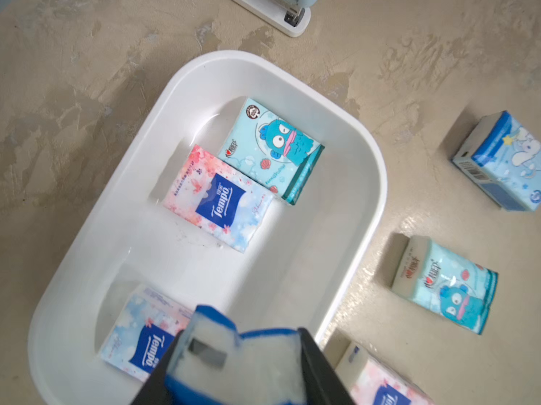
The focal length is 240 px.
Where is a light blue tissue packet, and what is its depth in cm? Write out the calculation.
Location: (438, 280)
Endpoints: (433, 311), (460, 256)
Span in the image = √((460 − 433)² + (311 − 256)²) = 61 px
True span ≈ 5.1 cm
Depth = focal length × true span ÷ span in the image = 240 × 5.1 ÷ 61 = 20.1 cm
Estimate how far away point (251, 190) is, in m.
0.190
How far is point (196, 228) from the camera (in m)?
0.211
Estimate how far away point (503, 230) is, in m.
0.243
